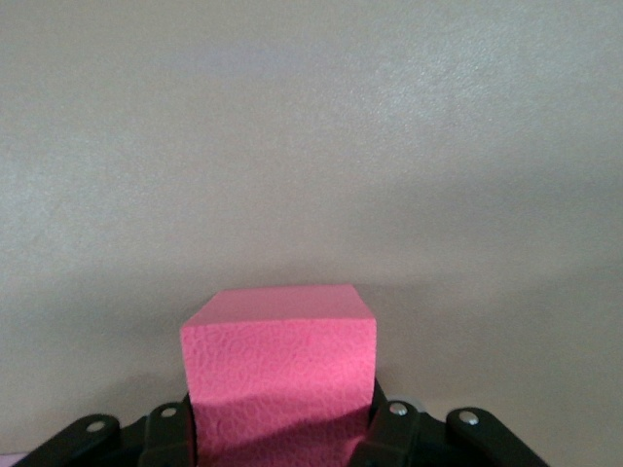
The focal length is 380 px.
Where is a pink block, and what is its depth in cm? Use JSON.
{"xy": [279, 357], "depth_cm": 11.3}
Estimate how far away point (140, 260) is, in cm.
17.0
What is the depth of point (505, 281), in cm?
17.4
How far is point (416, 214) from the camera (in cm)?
17.0
